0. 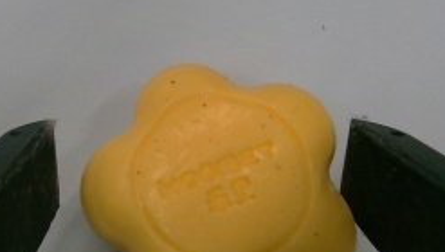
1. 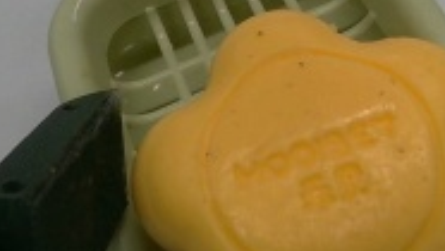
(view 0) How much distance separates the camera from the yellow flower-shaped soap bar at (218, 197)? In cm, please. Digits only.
8.8
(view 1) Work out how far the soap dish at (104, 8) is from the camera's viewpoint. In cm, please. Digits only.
12.8
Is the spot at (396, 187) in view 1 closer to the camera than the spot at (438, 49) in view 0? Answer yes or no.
yes
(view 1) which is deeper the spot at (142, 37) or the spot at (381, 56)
spot at (142, 37)
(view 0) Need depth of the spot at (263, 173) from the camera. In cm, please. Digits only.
9.1
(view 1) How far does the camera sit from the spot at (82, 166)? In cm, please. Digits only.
7.8
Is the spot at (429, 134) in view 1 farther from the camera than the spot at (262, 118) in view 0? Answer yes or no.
no
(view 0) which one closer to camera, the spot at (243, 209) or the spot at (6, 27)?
spot at (243, 209)
